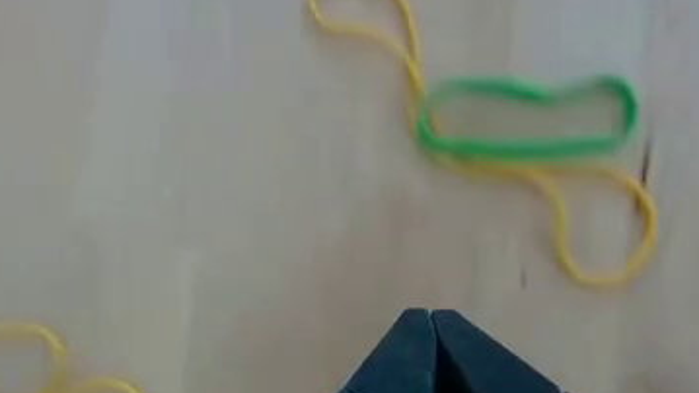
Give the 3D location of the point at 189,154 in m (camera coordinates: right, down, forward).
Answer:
(-0.054, -0.014, 0.215)

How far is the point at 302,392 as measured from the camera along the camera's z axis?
20.1cm

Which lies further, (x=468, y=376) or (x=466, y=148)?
(x=466, y=148)

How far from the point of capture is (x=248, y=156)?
0.215 m

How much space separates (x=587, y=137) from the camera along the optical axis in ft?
0.706

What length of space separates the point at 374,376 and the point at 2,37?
20.7 centimetres

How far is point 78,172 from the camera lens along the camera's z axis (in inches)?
8.45

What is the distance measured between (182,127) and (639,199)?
6.17 inches

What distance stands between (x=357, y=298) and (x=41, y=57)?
5.43 inches

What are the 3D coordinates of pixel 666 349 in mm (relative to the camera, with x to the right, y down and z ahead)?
(104, 50, 203)

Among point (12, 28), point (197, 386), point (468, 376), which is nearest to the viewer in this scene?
point (468, 376)

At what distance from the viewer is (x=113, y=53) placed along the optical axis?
0.728 ft

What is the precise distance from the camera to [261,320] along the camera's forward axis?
20.5cm

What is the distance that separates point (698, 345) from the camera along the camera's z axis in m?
0.203

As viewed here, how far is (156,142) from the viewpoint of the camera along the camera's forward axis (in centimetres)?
21.6

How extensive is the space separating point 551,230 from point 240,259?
0.342 ft

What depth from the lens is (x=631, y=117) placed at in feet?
0.703

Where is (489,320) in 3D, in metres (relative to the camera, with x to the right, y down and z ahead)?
(0.046, 0.041, 0.205)

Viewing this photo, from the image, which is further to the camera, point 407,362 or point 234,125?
point 234,125

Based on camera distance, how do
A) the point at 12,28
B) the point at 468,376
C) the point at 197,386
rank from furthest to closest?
the point at 12,28, the point at 197,386, the point at 468,376

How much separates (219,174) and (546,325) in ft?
0.393

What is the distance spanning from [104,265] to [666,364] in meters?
0.188
